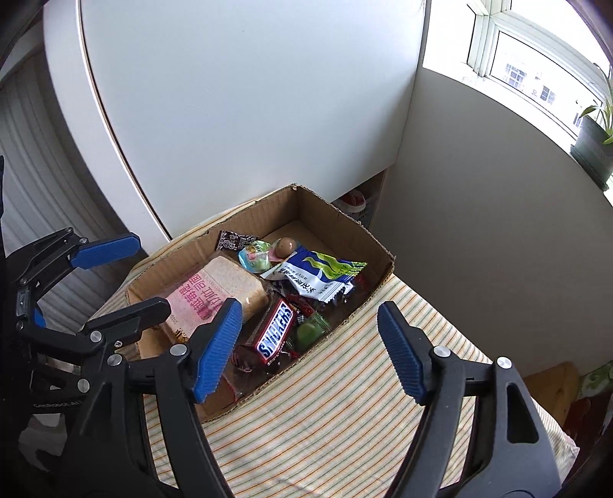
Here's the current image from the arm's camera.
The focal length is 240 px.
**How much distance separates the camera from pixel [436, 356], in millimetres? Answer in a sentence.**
Pixel [436, 356] lies at roughly 69 mm from the camera.

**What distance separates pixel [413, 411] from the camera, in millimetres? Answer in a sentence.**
Pixel [413, 411] has a depth from the camera of 183 mm.

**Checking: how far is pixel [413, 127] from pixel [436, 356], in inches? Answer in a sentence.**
The distance from pixel [413, 127] to pixel [436, 356] is 24.7 in.

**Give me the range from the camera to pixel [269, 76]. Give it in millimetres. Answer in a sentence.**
The estimated depth of pixel [269, 76] from the camera is 244 mm.

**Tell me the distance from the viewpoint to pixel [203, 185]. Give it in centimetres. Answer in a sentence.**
Pixel [203, 185] sits 28.9 cm from the camera.

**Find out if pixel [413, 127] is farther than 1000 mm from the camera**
No

